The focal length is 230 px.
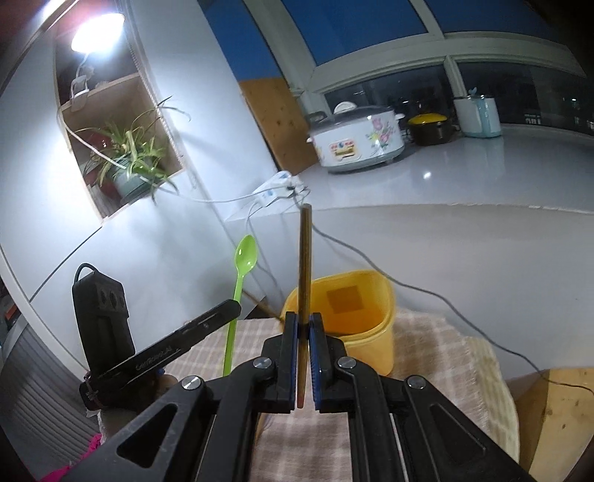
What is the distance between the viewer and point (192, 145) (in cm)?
56.3

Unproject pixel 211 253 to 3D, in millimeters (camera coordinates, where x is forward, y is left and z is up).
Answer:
(662, 265, 13)

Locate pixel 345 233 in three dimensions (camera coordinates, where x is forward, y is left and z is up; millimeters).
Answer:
(433, -89, 46)

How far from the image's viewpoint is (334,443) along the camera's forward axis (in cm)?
23.2

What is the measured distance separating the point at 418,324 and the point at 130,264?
0.663 meters

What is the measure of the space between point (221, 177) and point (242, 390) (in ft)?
2.286

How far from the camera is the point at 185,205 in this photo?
583 mm

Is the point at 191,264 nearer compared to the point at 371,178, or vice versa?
the point at 371,178

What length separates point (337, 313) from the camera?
1.162ft

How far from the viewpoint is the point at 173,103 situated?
48.5 cm

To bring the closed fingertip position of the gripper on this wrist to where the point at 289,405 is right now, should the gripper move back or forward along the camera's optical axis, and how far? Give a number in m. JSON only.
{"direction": "back", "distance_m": 0.065}

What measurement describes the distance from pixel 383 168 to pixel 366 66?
2.147 feet

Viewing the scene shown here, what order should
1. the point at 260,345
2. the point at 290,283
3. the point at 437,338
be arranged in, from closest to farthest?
the point at 437,338, the point at 260,345, the point at 290,283

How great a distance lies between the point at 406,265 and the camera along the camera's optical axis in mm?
387

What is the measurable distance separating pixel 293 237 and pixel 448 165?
0.404 m

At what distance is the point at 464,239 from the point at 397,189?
15.6cm

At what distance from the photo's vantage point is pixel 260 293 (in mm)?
816

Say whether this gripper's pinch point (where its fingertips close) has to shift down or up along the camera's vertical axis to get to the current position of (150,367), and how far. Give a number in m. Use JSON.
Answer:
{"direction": "down", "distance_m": 0.042}

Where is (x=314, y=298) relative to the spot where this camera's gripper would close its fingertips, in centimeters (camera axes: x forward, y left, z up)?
(21.1, -2.2, -2.5)

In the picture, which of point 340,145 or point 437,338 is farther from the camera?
point 340,145

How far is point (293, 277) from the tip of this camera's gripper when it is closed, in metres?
0.518

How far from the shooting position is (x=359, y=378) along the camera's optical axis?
6.7 centimetres

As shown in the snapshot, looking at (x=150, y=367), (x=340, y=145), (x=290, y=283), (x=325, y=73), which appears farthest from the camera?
(x=325, y=73)

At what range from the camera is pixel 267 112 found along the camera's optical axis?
74.7cm

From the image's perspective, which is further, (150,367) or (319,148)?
(319,148)

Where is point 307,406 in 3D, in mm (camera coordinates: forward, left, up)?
(300, -13, -232)

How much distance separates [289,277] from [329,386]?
59.1 centimetres
